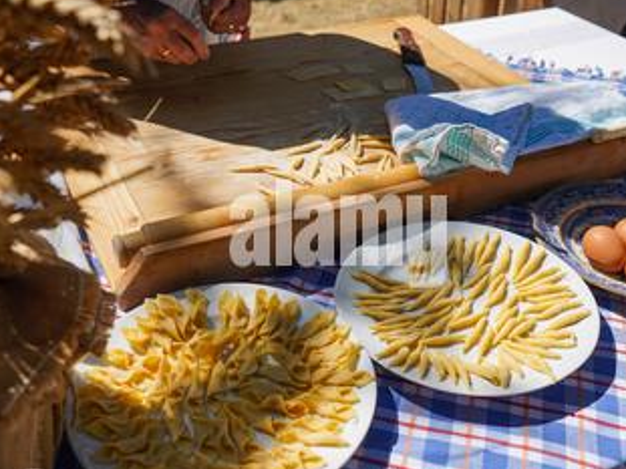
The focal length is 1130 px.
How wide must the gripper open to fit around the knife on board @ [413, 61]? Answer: 0.03 metres
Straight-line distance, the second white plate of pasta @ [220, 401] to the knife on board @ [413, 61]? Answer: 0.70 metres
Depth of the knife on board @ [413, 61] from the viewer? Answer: 1.62 metres
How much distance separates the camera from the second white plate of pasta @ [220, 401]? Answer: 1.11 metres
